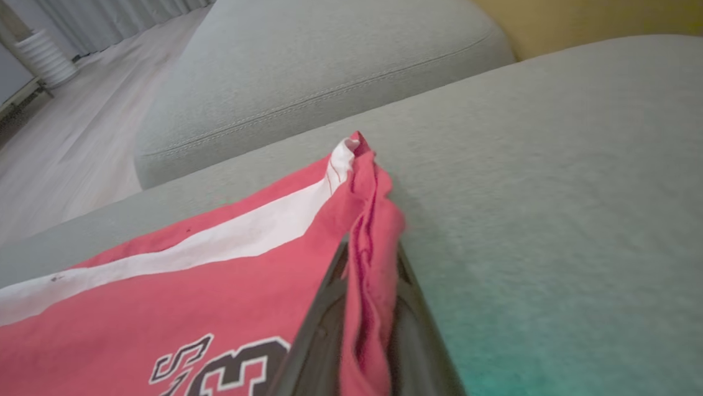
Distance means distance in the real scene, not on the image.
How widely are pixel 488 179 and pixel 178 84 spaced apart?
0.496 metres

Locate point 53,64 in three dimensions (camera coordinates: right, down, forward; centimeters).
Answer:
(-224.2, -100.4, 235.7)

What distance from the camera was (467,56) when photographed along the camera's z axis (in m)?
0.392

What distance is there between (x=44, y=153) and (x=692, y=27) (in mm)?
2248

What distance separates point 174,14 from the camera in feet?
9.504

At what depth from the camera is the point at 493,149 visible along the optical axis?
183mm

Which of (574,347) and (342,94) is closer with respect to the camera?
(574,347)

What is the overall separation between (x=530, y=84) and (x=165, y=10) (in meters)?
3.577

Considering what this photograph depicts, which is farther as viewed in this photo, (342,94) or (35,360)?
(342,94)

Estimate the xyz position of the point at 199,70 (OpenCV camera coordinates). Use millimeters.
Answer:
(-233, -194, 489)

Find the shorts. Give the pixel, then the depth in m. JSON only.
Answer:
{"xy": [185, 277], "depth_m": 0.155}

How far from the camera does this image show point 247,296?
13.0 cm

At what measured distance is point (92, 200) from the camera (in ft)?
3.491

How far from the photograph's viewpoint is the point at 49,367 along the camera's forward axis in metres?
0.131

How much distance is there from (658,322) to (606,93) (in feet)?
0.542

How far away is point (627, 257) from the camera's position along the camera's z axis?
11.6cm

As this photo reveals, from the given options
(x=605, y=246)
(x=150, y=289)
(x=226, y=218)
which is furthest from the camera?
(x=226, y=218)

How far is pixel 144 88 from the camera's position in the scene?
1.737 metres
